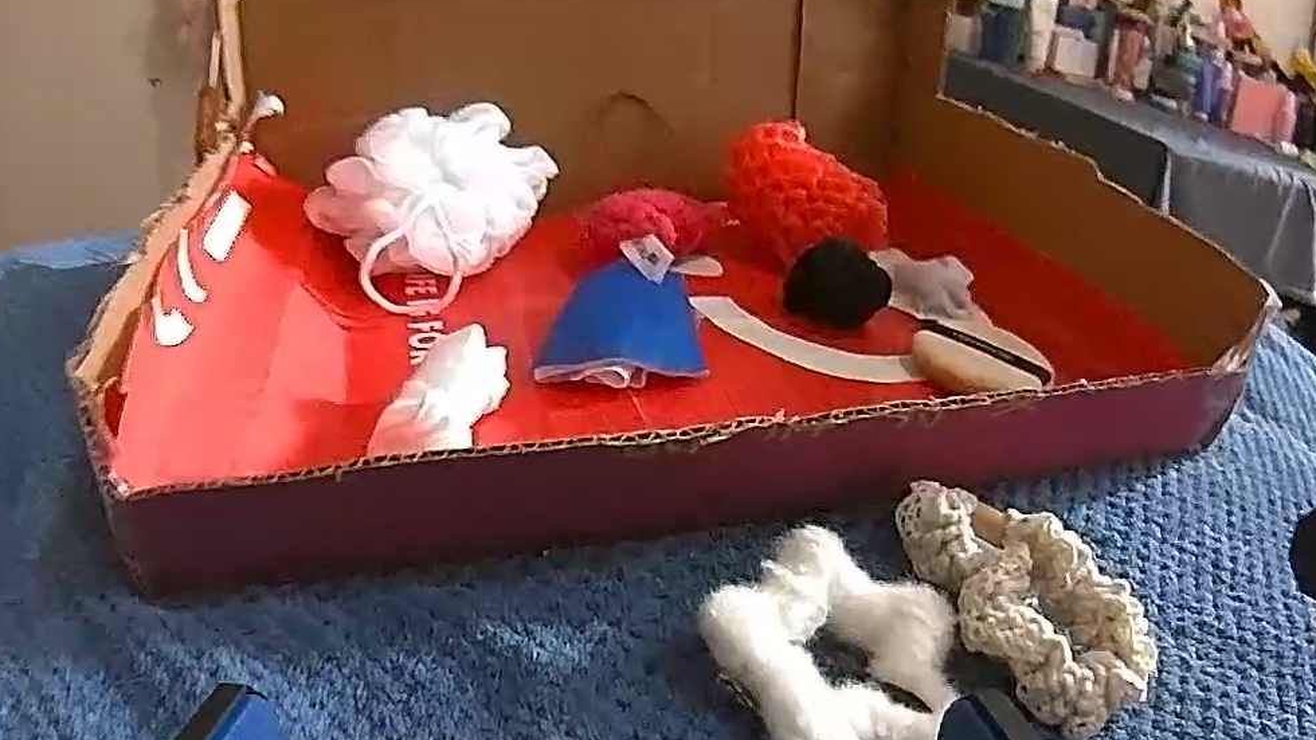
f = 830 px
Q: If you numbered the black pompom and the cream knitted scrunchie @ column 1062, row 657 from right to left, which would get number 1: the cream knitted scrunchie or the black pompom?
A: The cream knitted scrunchie.
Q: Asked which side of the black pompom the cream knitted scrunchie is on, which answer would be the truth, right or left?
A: Right.
